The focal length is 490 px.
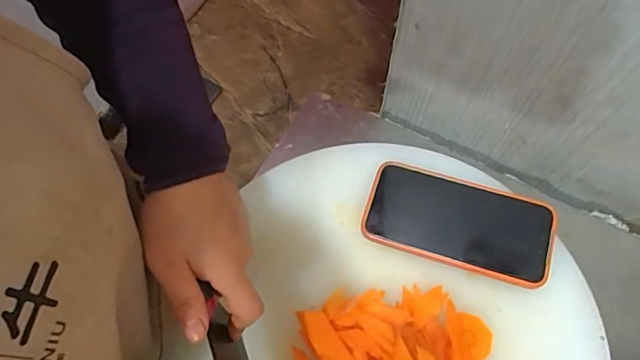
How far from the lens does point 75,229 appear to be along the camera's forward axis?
0.209 metres

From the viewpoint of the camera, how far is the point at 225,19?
163.6 centimetres

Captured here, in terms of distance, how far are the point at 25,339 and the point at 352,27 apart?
1600 mm

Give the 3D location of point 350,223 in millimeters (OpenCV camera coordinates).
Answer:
(29, 41, 452)

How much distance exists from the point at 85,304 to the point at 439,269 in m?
0.299

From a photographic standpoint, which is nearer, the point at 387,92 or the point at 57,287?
the point at 57,287

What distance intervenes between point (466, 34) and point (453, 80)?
0.195 ft

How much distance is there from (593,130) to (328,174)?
245 mm

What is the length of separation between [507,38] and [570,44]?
0.050m

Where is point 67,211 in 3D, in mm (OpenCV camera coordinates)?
(-105, 13, 204)

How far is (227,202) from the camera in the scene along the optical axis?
0.330 m

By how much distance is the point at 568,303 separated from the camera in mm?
408

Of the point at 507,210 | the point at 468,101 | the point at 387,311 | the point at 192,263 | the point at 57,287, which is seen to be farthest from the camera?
the point at 468,101

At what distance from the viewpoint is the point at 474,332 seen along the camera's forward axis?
403 mm

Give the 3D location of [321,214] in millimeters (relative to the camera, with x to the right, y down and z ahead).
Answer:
(2, 32, 456)

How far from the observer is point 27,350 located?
0.630 ft

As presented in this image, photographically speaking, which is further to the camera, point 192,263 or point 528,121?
point 528,121

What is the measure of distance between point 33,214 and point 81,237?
1.09 inches

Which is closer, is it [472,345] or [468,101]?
[472,345]

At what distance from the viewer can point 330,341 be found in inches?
15.71

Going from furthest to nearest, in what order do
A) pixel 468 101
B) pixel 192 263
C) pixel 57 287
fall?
pixel 468 101 > pixel 192 263 > pixel 57 287

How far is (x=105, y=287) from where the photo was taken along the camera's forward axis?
0.234 metres

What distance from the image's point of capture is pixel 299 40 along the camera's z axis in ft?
5.261
